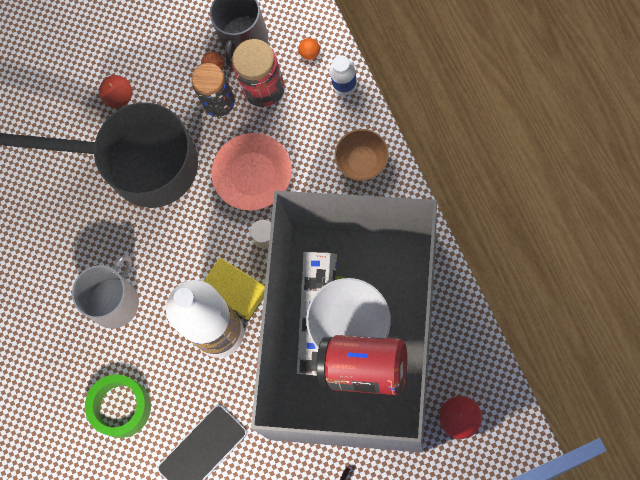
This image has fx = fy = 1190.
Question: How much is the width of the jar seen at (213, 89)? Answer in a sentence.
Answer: The physical width of the jar seen at (213, 89) comes out to 0.06 metres.

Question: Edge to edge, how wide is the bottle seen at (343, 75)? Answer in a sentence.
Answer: The estimated width of the bottle seen at (343, 75) is 0.04 metres.

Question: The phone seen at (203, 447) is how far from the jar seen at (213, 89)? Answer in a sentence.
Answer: Going straight from the jar seen at (213, 89) to the phone seen at (203, 447) covers 0.62 metres.

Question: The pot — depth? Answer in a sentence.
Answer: Measured from the camera, the pot is 2.18 metres away.

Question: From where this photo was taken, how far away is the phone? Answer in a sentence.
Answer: The range from the camera to the phone is 2.04 metres.

